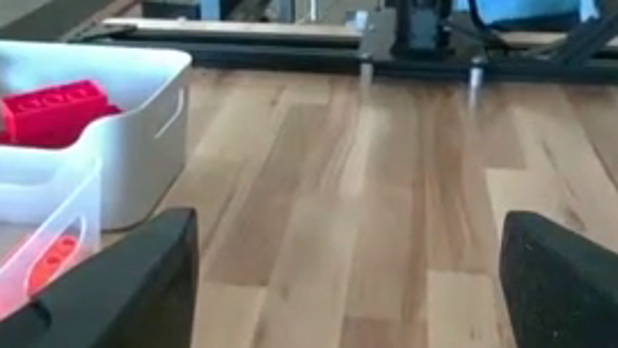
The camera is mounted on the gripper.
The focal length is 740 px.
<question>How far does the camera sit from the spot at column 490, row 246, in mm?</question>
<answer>Somewhere near 461 mm.</answer>
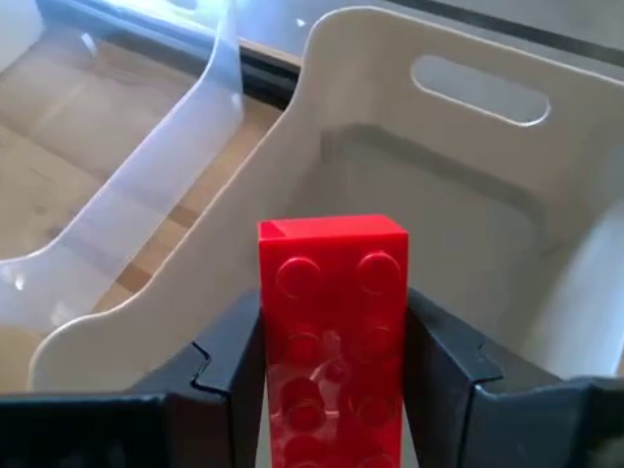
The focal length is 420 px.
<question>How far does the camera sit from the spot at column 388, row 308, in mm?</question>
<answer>Somewhere near 91 mm.</answer>
